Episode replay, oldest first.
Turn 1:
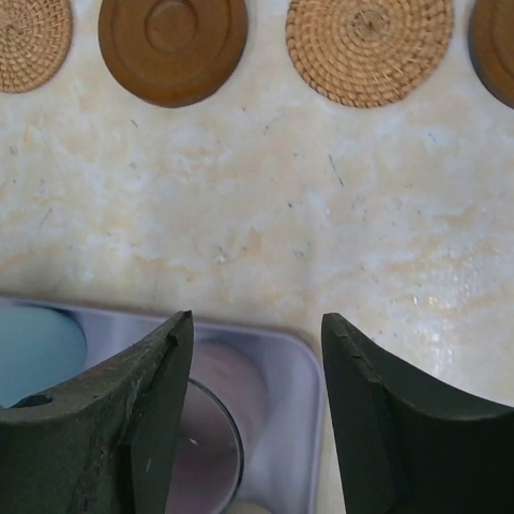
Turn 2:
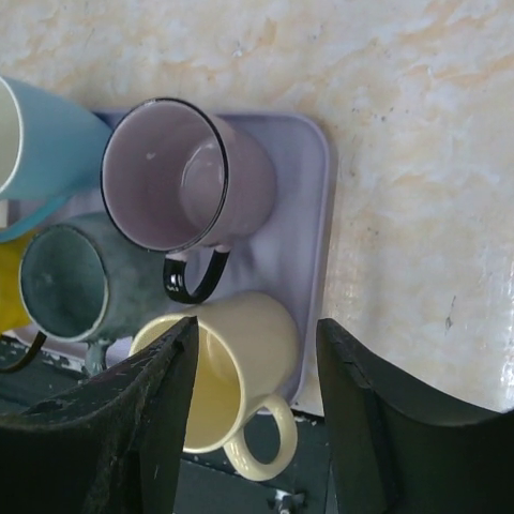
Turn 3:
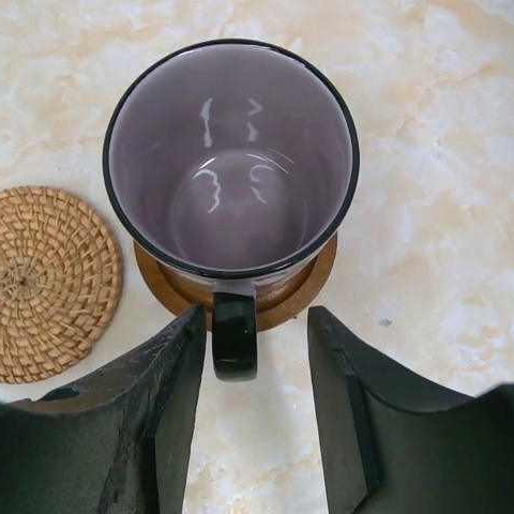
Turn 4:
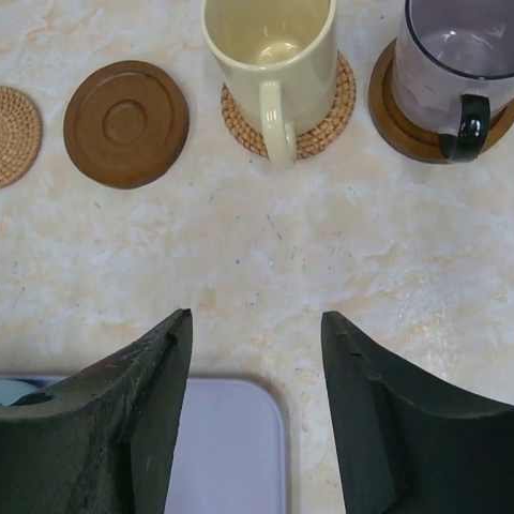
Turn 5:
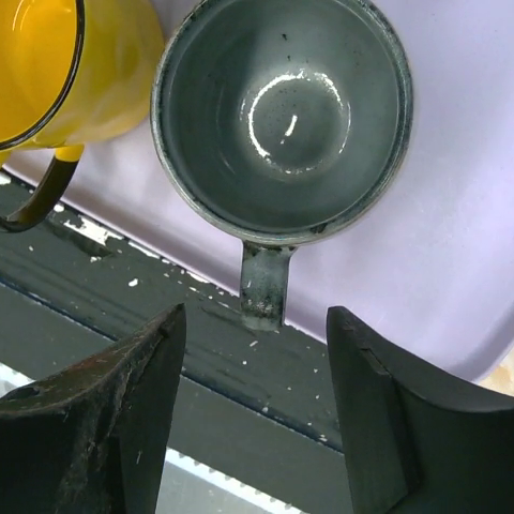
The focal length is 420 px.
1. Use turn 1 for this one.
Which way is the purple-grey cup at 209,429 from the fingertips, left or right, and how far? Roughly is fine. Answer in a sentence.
The side offset from the fingertips to the purple-grey cup at 209,429 works out to 4 centimetres to the left.
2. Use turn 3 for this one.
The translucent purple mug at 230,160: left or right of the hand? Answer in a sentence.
To grasp the translucent purple mug at 230,160, the jaws have to slide left.
